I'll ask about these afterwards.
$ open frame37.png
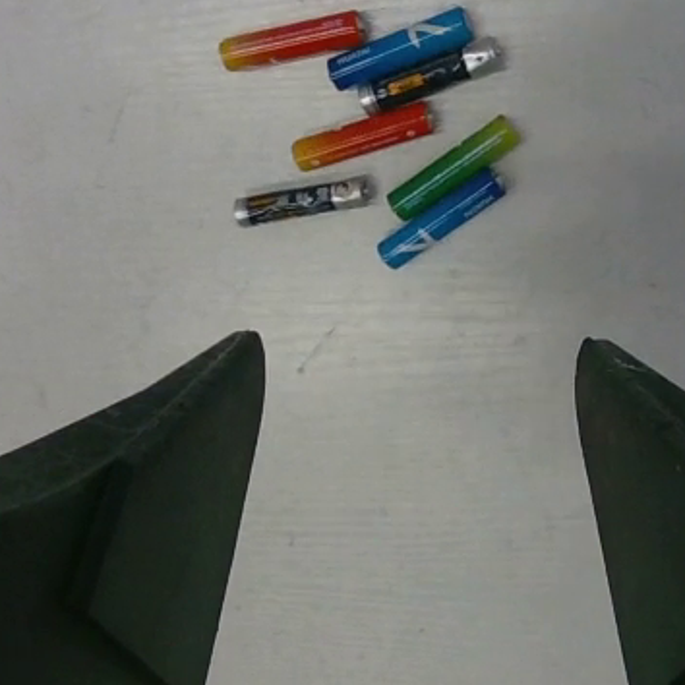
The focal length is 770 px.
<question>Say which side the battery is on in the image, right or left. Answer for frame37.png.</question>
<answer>right</answer>
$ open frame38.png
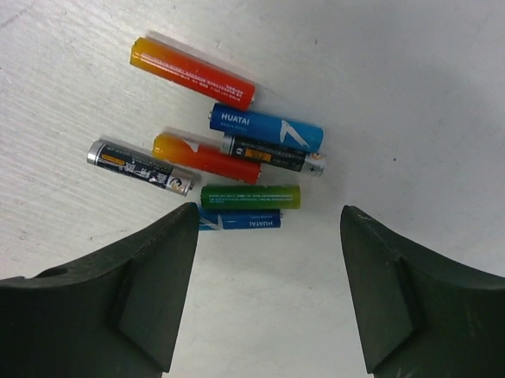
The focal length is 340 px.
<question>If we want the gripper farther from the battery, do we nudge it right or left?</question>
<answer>right</answer>
